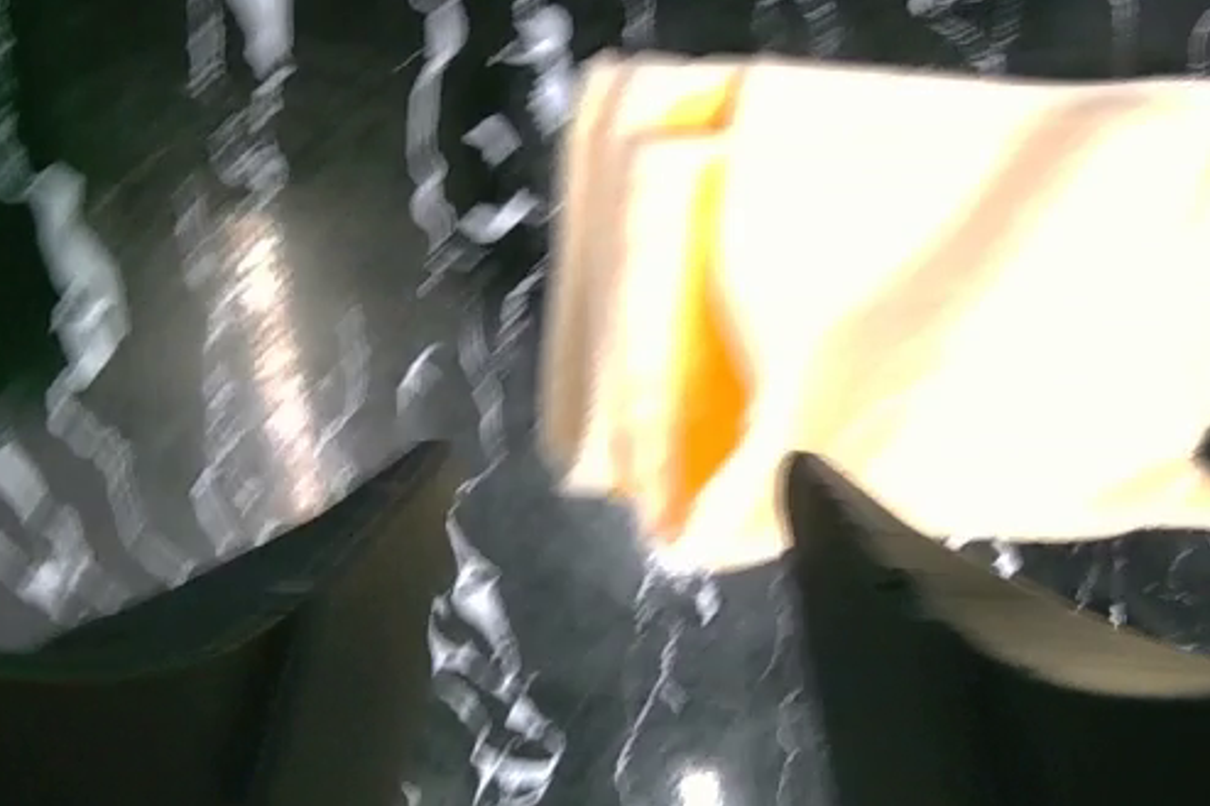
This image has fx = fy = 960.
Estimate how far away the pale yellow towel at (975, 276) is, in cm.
27.0
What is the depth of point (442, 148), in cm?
24.7
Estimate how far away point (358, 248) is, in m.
0.250
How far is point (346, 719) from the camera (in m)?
0.092
